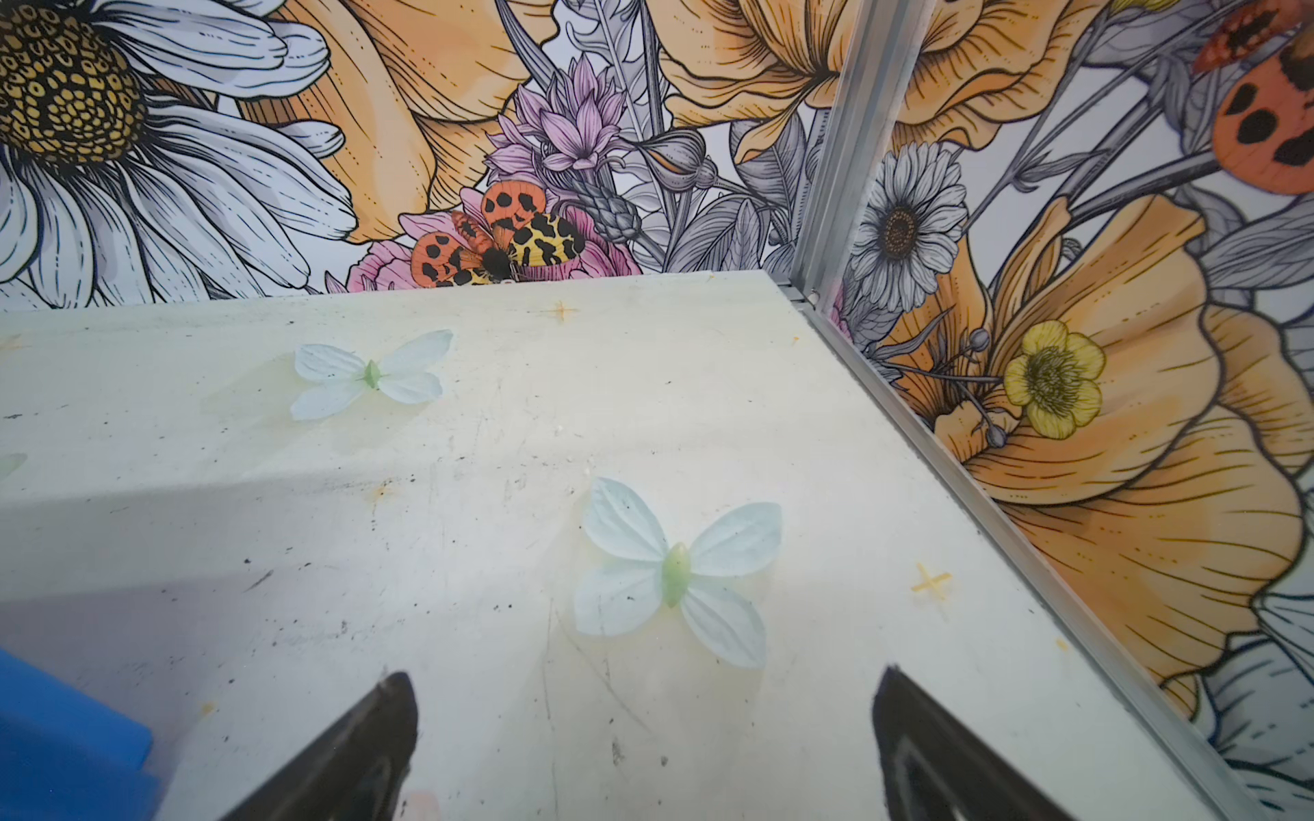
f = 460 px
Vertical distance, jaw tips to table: 3.6 inches
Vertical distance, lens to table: 7.6 inches
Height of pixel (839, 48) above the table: 6.1 inches
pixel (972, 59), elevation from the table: 6.3 inches
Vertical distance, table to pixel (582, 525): 0.0 inches
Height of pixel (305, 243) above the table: 1.2 inches
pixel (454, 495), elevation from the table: 0.0 inches
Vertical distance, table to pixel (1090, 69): 6.6 inches
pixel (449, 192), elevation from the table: 2.5 inches
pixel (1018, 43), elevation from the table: 6.7 inches
